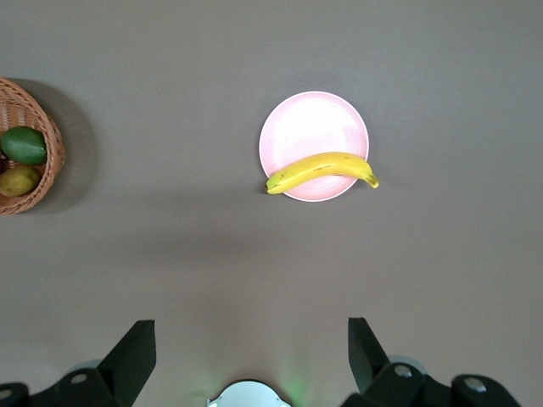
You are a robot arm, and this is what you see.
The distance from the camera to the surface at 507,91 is 0.591 m.
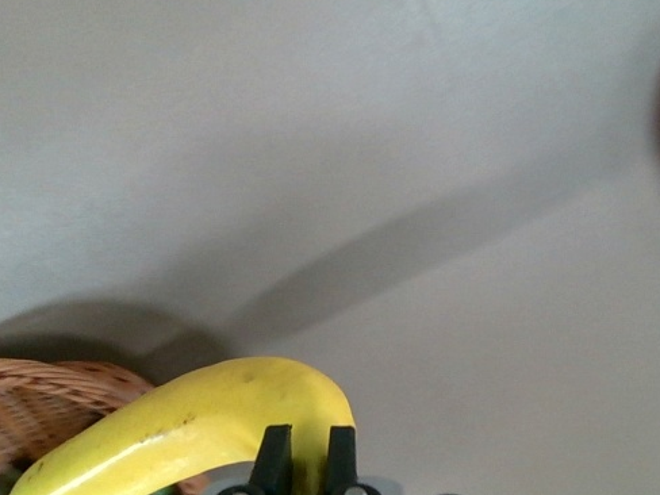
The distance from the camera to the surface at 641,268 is 0.343 m.
